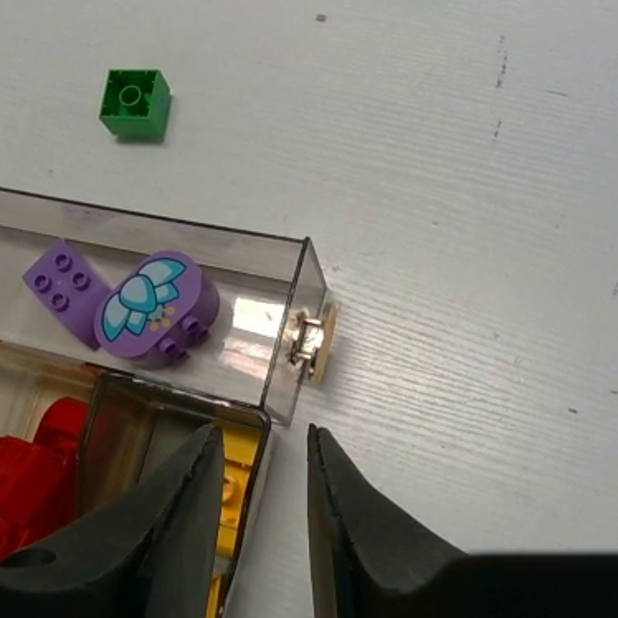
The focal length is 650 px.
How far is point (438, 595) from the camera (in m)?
0.039
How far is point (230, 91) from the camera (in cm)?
38.4
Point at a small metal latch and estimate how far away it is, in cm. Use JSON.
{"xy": [311, 349], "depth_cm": 30.6}
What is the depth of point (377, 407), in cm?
33.1
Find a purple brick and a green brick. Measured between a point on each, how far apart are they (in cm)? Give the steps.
Purple brick: at (61, 278), depth ≈ 35.5 cm
Green brick: at (134, 109), depth ≈ 37.4 cm
Difference across the image ≈ 10.7 cm
Depth difference = 37.4 - 35.5 = 1.9 cm
Straight-line distance = √(difference across the image² + depth difference²) = √(10.7² + 1.9²) = 10.9 cm
